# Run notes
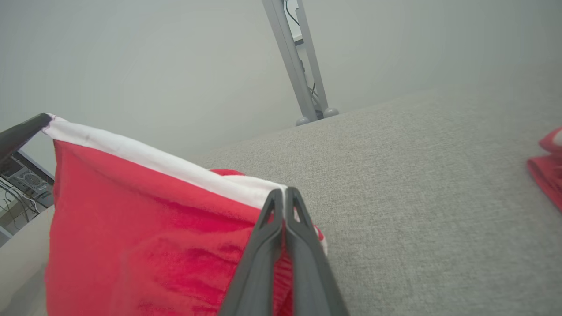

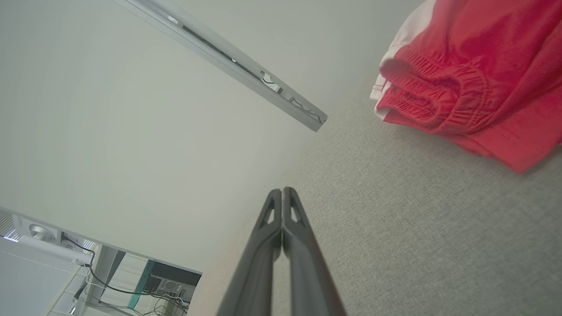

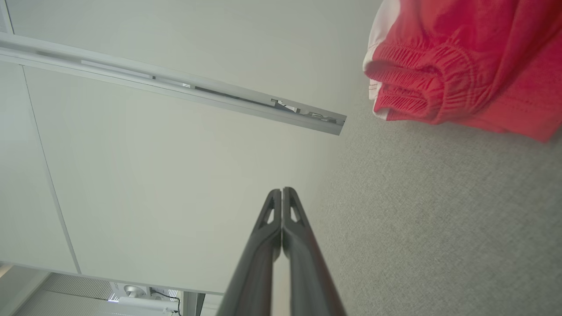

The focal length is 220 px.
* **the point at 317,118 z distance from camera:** 0.732 meters.
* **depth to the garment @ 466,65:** 0.134 meters.
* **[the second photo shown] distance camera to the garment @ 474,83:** 0.147 meters.
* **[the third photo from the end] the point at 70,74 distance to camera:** 0.581 meters.
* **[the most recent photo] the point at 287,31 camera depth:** 0.630 meters.
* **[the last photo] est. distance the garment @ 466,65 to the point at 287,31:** 0.586 meters.
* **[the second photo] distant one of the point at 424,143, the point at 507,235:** The point at 424,143.
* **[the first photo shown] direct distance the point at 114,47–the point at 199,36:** 0.227 meters.
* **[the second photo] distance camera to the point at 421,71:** 0.193 meters.
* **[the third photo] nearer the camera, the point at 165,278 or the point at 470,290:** The point at 470,290.
